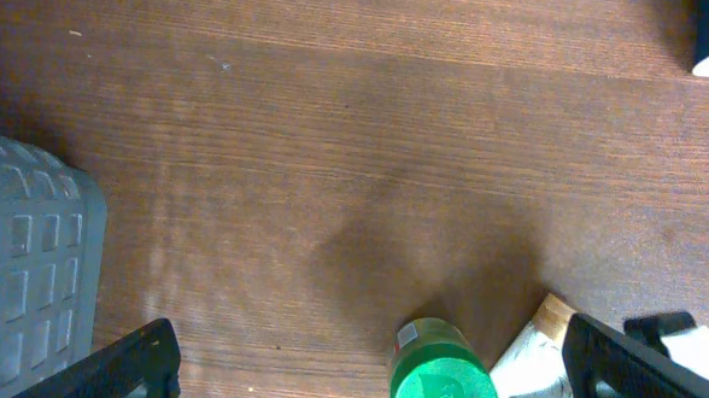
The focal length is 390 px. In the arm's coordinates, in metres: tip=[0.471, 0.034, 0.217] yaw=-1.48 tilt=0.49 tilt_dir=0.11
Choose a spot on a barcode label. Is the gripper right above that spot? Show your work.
Barcode label: pixel (405, 335)
Where the gripper would land: (373, 250)
Offset right in the image ≈ 0.025 m
Offset up in the image ≈ -0.059 m
Image right, in the arm's axes = (cos(yaw), sin(yaw)) = (cos(-1.48), sin(-1.48)) = (0.091, -0.996)
Image up, in the arm's axes = (-sin(yaw), cos(yaw)) = (0.996, 0.091)
Move = offset right · image right + offset up · image up = 0.025 · (0.091, -0.996) + (-0.059) · (0.996, 0.091) = (-0.056, -0.030) m
Target = tip + move = (0.471, 0.034) + (-0.056, -0.030) = (0.415, 0.004) m
Length of the move = √((-0.056)² + (-0.030)²) = 0.064 m
Lined up (within 0.02 m)? 0.064 ≥ 0.02, so no
